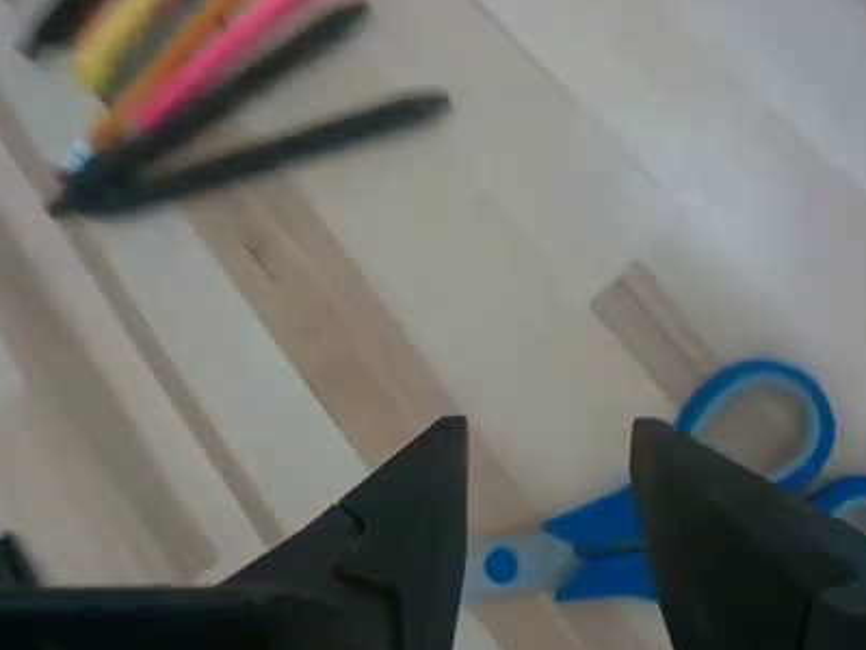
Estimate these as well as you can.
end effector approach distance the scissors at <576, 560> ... 7.7cm
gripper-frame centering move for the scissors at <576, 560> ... 1.7cm to the right, 8.5cm down
